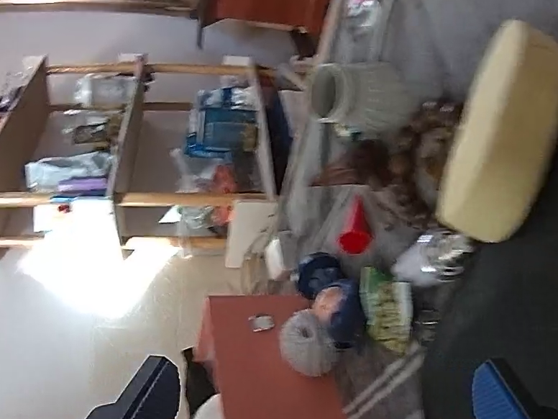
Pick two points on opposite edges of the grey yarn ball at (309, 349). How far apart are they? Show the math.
Real span: about 6.2 cm
Edge pixels: (287, 321), (326, 372)
Span in pixels = sqrt((326 - 287)^2 + (372 - 321)^2) = 64 px
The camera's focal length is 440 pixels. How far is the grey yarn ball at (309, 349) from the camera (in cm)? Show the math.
Distance = focal length * real span / span in pixels = 440 * 6.2 / 64 = 42.6 cm
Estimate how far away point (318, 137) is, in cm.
46.3
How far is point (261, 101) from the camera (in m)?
1.019
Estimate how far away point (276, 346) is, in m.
0.449
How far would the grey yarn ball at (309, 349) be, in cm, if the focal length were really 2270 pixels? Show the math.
Distance = focal length * real span / span in pixels = 2270 * 6.2 / 64 = 219.9 cm
